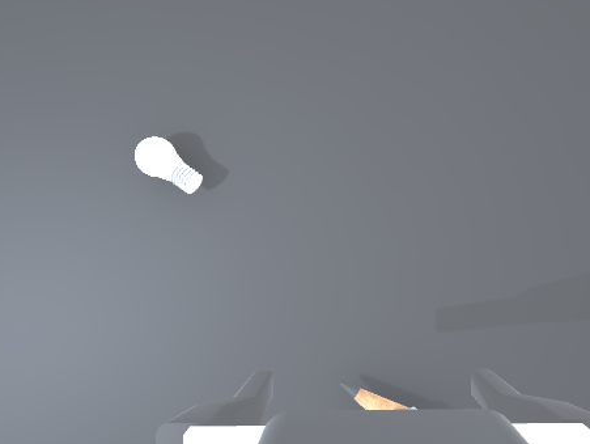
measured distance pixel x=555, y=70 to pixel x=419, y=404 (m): 0.183
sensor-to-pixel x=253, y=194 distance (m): 0.240
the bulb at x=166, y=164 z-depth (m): 0.230
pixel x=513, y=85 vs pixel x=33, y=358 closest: pixel x=513, y=85
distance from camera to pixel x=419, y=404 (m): 0.223
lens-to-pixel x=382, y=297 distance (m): 0.228
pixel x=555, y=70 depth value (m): 0.218
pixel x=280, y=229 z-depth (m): 0.237
